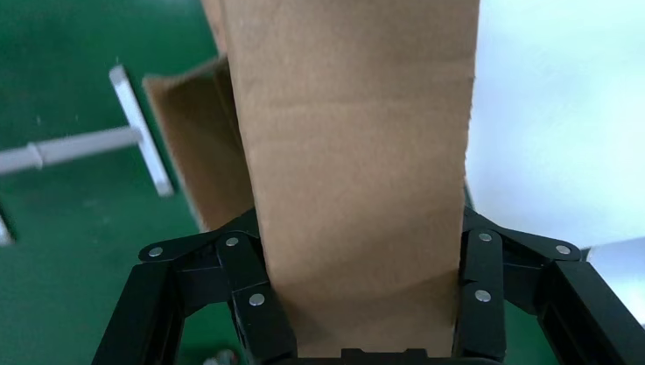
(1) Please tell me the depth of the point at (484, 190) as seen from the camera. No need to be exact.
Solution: It's about 519 mm away.
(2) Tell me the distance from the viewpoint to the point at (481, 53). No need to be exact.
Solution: Looks like 453 mm.
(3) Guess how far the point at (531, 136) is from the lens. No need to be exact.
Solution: 475 mm from the camera.
